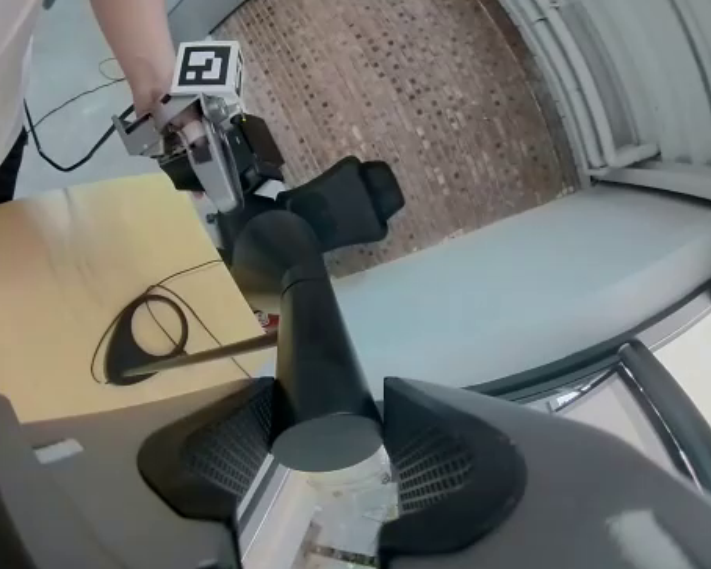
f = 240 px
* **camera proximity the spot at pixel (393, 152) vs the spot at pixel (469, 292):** the spot at pixel (469, 292)
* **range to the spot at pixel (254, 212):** 1.164 metres
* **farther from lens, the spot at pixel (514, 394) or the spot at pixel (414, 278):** the spot at pixel (414, 278)
